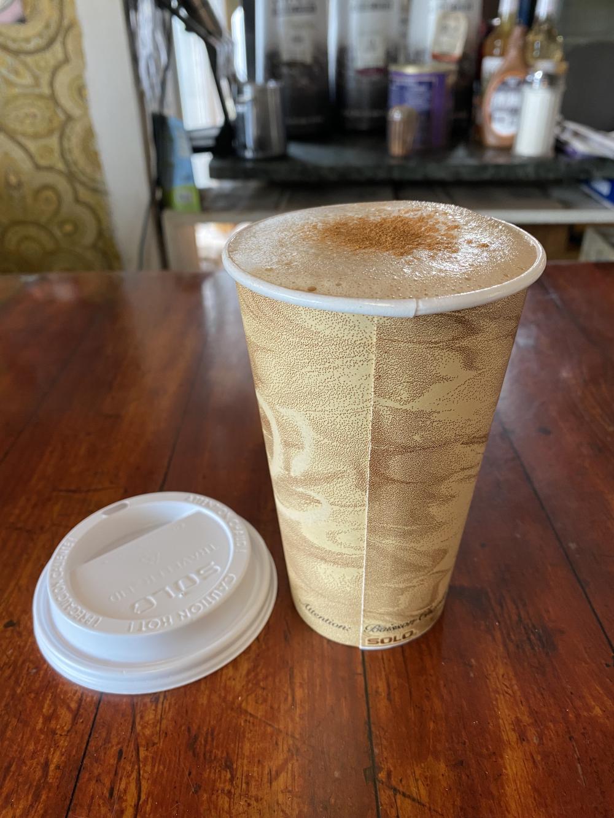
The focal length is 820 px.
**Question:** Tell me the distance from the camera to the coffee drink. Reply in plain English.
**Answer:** Roughly 26 centimetres.

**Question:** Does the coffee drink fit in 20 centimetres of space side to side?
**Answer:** Yes

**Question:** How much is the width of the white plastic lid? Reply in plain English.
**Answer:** I'd put it at 9 centimetres.

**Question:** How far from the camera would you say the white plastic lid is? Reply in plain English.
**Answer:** The white plastic lid sits about 29 centimetres away.

